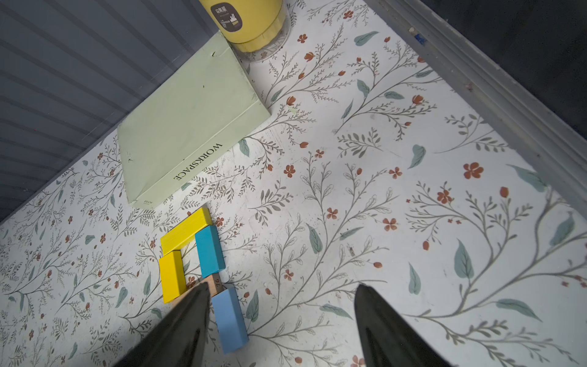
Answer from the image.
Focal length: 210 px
Input: Is the pale green book situated to the left of the gripper?
Output: Yep.
Input: Quick one: left or right to back the gripper off from the light-blue block at (225, 301)?
Output: right
Input: which way should the gripper go, right or left, to line up with the yellow bar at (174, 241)?
Output: left
Input: The light-blue block at (225, 301) stays where it is. Does the yellow bar need to move up or down in the image to get there?
Output: down
Input: Toward the pale green book, does the light-blue block at (225, 301) need to move up or down in the image?
Output: up
